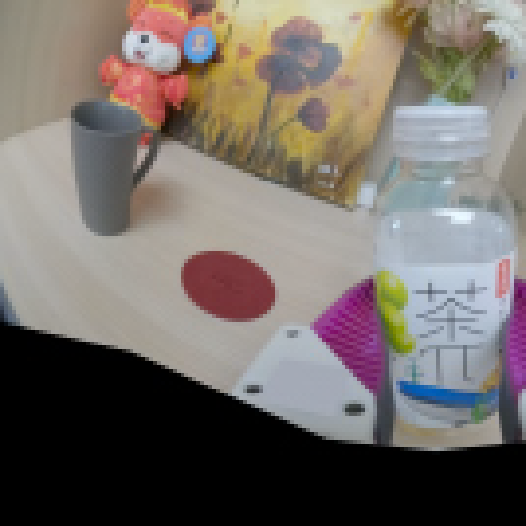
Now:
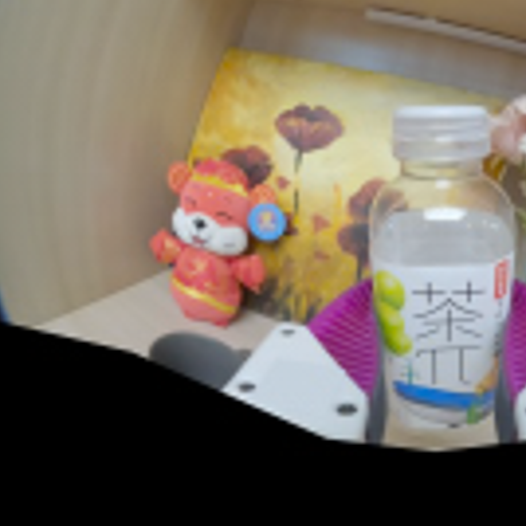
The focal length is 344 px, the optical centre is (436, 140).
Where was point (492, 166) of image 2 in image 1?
[401, 14]
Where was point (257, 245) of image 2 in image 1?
[187, 66]
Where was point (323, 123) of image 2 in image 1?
out of view
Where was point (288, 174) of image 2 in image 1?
[226, 10]
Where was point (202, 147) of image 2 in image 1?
out of view
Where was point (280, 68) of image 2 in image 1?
out of view
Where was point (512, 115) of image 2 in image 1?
out of view
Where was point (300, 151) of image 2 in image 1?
out of view
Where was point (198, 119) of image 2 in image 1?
out of view
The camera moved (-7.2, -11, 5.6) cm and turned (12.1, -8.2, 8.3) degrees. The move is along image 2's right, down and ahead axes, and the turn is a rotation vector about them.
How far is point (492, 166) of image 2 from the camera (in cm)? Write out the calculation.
In image 1: (401, 14)
Lens distortion: too large to triangulate
Depth by eye ≈ 46.7 cm
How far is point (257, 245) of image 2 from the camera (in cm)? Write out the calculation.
In image 1: (187, 66)
Lens distortion: too large to triangulate
Depth by eye ≈ 43.6 cm
